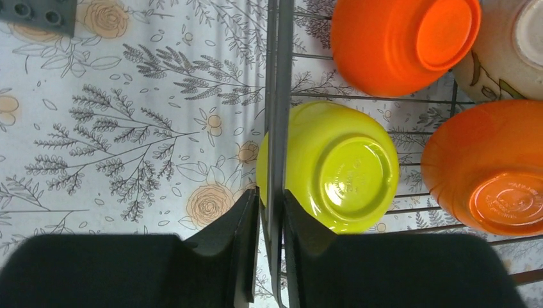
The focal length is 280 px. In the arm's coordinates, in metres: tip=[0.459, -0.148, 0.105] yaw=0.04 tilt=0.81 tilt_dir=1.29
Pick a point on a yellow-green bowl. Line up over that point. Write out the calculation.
Yellow-green bowl: pixel (342, 176)
Spot straight below the gripper: (236, 167)
Offset right in the picture ≈ 0.056 m
Offset up in the picture ≈ 0.003 m
Picture right, in the arm's axes = (cos(yaw), sin(yaw)) = (cos(0.04), sin(0.04)) = (0.999, 0.040)
Picture up, in the arm's axes = (-sin(yaw), cos(yaw)) = (-0.040, 0.999)
Move = offset right × picture right + offset up × picture up = 0.056 × (0.999, 0.040) + 0.003 × (-0.040, 0.999) = (0.056, 0.005) m
Target = tip + move = (0.459, -0.148) + (0.056, 0.005) = (0.515, -0.143) m
Length of the move = √(0.056² + 0.005²) = 0.056 m
Lined up before moving (within 0.02 m)? 0.056 ≥ 0.02, so no
